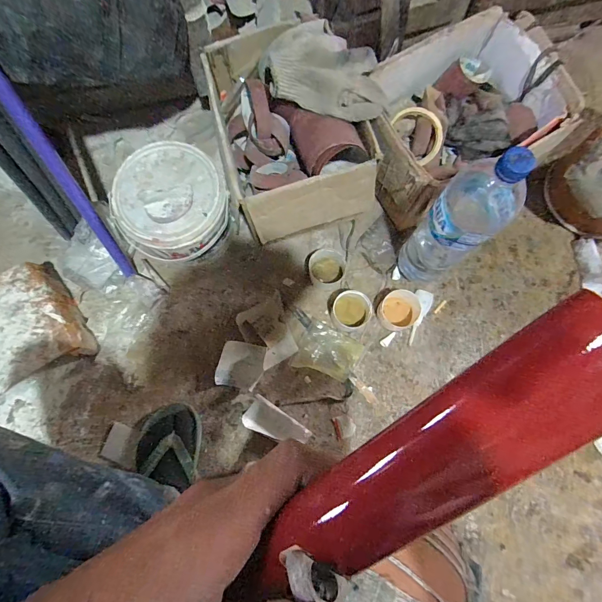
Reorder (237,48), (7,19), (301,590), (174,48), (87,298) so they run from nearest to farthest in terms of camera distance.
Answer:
(301,590), (7,19), (174,48), (237,48), (87,298)

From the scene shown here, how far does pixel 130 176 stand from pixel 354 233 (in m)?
0.398

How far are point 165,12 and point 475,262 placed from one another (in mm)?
634

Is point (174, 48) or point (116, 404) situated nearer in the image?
point (174, 48)

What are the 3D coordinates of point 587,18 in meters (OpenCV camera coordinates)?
(0.592, -0.584, 0.751)

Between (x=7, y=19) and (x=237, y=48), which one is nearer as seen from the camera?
(x=7, y=19)

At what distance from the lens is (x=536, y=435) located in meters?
0.099

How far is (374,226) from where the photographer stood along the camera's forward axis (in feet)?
2.226

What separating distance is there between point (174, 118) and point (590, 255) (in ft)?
2.794

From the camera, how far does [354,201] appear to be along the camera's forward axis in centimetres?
57.2

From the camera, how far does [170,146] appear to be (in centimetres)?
58.0

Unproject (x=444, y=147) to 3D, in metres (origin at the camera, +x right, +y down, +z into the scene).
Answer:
(0.251, -0.268, 0.625)

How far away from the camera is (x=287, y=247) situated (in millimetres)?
676

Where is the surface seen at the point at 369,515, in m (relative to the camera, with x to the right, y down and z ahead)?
(0.023, 0.074, 0.117)

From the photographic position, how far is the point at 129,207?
547 mm

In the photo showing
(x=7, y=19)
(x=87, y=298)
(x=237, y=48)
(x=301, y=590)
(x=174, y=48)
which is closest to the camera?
(x=301, y=590)

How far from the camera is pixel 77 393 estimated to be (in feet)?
2.033

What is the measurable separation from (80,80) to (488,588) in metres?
0.955

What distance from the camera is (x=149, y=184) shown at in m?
0.557

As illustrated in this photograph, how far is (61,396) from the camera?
0.616m

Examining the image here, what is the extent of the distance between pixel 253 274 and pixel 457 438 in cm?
58.2

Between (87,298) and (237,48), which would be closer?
(237,48)

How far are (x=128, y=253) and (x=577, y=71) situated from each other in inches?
41.19
